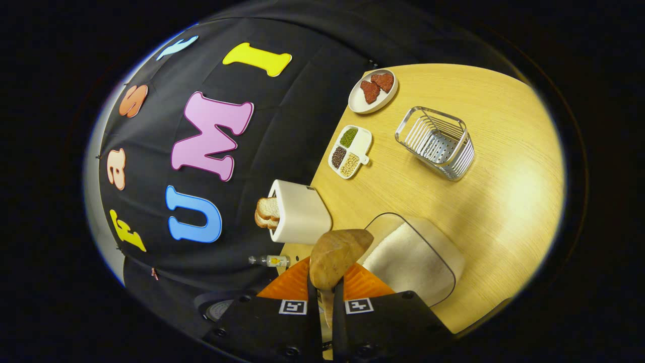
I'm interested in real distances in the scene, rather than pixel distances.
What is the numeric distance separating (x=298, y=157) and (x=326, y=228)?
0.381 m

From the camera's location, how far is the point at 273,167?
0.663 meters

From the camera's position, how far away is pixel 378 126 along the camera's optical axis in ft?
1.262

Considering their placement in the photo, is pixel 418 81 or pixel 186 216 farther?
pixel 186 216

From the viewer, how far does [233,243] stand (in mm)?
722

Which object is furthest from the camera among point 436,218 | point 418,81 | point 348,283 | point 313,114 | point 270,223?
point 313,114

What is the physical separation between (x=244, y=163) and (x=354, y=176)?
0.452m

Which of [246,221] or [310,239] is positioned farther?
[246,221]

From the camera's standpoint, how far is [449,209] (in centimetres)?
20.0

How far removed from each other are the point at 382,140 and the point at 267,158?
46.7 cm

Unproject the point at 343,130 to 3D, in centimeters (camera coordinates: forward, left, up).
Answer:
(49.7, -6.5, 20.2)

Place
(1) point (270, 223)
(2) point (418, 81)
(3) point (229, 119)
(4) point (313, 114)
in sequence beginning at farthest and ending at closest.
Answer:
(4) point (313, 114)
(3) point (229, 119)
(1) point (270, 223)
(2) point (418, 81)

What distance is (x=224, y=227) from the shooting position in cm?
67.4

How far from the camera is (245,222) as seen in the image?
69.8 cm

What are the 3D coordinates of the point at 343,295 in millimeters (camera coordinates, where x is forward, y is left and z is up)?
(73, -11, -72)

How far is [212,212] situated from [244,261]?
37.7 cm

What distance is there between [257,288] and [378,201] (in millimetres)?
991

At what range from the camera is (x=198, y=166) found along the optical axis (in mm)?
519

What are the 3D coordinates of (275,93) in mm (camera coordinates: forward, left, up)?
(544, 197, 429)

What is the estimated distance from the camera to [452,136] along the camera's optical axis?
0.197 m

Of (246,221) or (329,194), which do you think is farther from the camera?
(246,221)

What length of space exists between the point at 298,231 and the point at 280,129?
459 millimetres

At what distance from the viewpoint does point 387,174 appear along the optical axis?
335 mm
